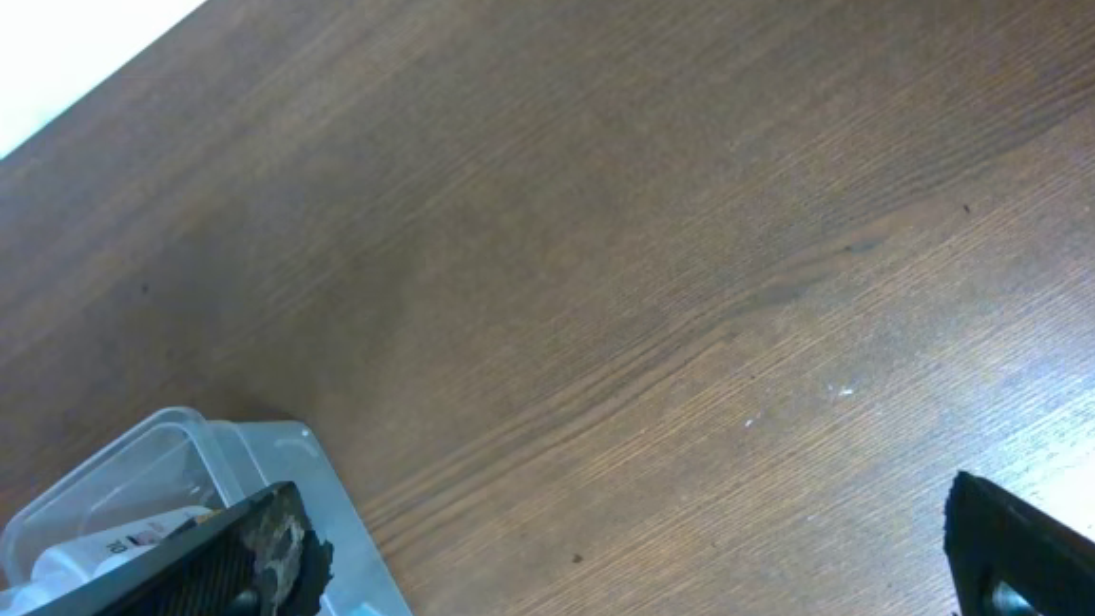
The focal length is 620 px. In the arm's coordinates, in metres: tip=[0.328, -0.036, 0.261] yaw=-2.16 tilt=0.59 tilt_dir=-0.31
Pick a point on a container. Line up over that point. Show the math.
Container: pixel (187, 459)
Where the gripper would land: (688, 417)
Offset right in the image ≈ -0.260 m
Offset up in the image ≈ -0.023 m
Image right, in the arm's axes = (cos(yaw), sin(yaw)) = (cos(-2.16), sin(-2.16)) = (-0.556, -0.831)
Image up, in the arm's axes = (-sin(yaw), cos(yaw)) = (0.831, -0.556)
Move = offset right × image right + offset up × image up = -0.260 × (-0.556, -0.831) + (-0.023) × (0.831, -0.556) = (0.125, 0.229) m
Target = tip + move = (0.328, -0.036) + (0.125, 0.229) = (0.453, 0.193) m
Distance to move = √(0.125² + 0.229²) = 0.261 m
Lined up already (within 0.02 m)? 0.261 ≥ 0.02, so no
